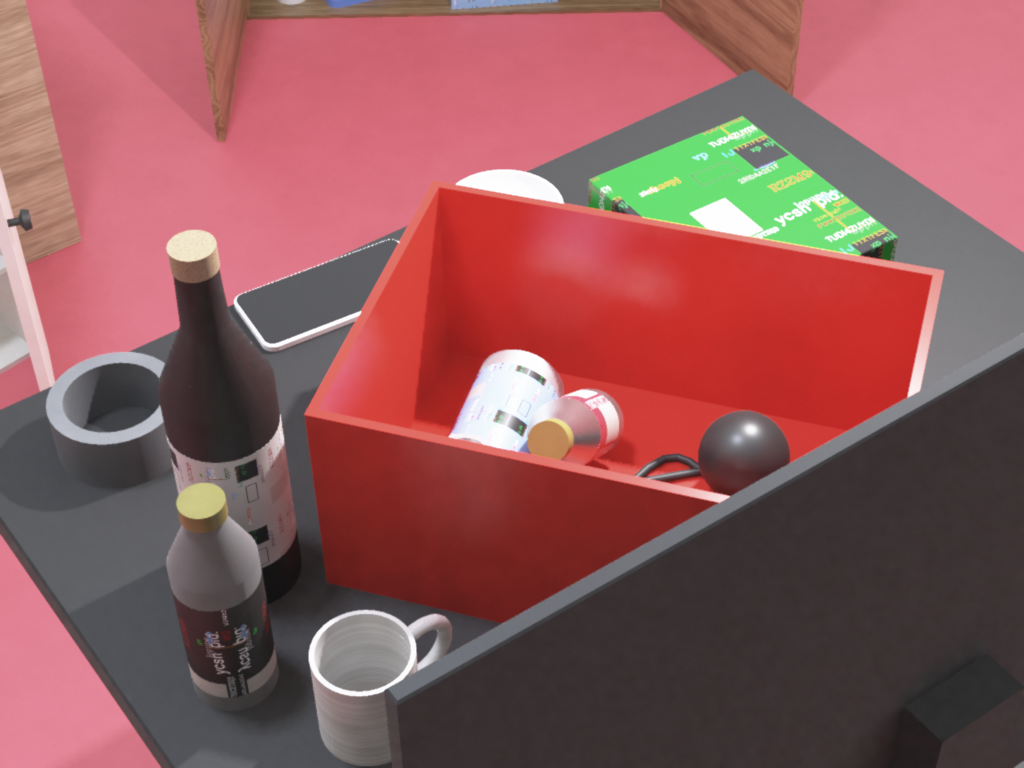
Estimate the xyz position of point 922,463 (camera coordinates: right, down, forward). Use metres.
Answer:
(0.165, 0.032, 0.713)

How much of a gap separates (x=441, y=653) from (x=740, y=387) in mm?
341

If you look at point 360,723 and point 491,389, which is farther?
point 491,389

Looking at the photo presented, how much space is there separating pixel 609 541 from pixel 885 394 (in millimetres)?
301

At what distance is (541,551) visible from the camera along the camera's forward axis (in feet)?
3.859

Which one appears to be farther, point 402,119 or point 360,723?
point 402,119

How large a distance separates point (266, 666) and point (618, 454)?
32.9 cm

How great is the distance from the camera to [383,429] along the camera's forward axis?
1.143 meters

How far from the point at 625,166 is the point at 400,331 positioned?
0.319 metres

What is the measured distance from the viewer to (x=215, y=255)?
3.523ft

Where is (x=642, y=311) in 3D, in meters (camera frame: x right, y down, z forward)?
(0.099, -0.055, 1.350)

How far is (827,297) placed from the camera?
128.7cm

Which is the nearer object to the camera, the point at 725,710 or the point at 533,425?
the point at 725,710

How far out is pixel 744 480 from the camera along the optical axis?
49.98 inches

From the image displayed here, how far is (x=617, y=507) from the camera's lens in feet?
3.688

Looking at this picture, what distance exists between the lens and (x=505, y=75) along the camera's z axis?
3.092m

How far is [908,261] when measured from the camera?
4.986 ft
